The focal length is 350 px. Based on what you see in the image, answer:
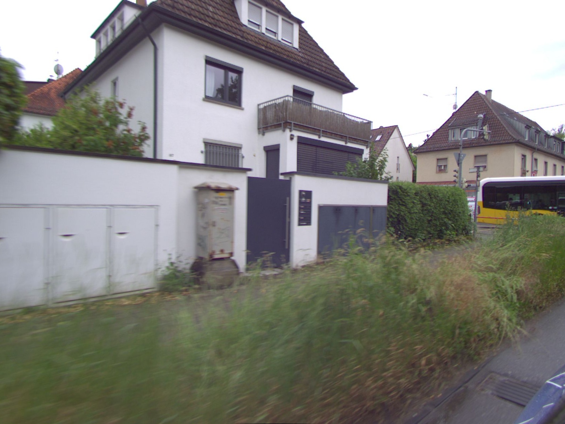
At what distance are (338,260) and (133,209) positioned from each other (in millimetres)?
4799

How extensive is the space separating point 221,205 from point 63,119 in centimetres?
553

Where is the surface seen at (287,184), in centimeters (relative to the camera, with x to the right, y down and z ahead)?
(9, -54, 711)

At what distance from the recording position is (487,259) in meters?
6.00

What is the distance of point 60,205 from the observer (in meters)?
4.37

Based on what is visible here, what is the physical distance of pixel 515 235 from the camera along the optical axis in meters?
6.70

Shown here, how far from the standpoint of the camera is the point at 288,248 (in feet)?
23.6

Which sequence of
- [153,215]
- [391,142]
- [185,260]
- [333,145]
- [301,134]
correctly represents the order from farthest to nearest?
1. [391,142]
2. [333,145]
3. [301,134]
4. [185,260]
5. [153,215]

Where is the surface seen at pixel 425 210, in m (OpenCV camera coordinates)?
(4.48, -0.03, 11.08)

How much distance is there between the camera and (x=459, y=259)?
657 centimetres

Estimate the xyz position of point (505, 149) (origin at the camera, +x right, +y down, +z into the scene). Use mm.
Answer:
(21744, -5888, 34640)

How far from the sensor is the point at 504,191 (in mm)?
23413

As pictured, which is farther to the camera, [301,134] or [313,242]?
[301,134]

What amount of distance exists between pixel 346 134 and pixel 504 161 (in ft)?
88.6

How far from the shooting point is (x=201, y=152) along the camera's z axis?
12535 mm

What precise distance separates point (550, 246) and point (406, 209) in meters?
4.13

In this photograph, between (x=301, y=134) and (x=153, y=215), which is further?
(x=301, y=134)

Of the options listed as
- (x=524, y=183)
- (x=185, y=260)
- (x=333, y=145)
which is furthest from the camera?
(x=524, y=183)

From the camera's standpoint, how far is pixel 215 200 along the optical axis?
5415 mm

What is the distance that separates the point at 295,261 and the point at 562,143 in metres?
54.0

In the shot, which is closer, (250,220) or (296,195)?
(250,220)

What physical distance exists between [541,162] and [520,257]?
41.3m

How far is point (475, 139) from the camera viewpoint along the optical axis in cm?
3674
